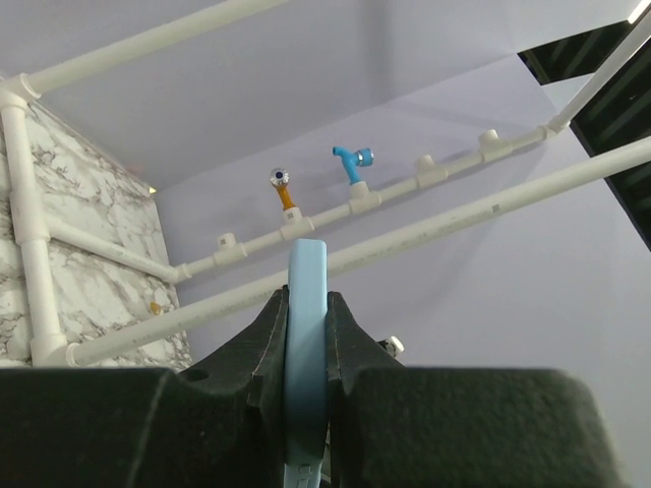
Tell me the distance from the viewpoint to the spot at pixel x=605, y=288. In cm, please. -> 77.1
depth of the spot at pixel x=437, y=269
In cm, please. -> 82.8
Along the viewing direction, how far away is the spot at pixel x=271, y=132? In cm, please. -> 90.9
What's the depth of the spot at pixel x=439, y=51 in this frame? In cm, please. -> 84.8
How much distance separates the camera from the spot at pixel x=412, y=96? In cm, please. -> 94.3
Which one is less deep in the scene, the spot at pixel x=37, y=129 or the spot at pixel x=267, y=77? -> spot at pixel x=37, y=129
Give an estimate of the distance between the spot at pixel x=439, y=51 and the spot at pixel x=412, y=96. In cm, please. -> 11.9
